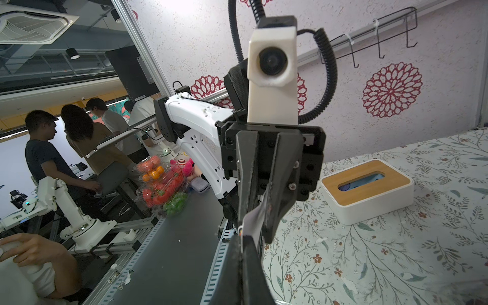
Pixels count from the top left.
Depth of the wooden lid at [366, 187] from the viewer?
43cm.
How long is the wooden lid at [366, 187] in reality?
17cm.
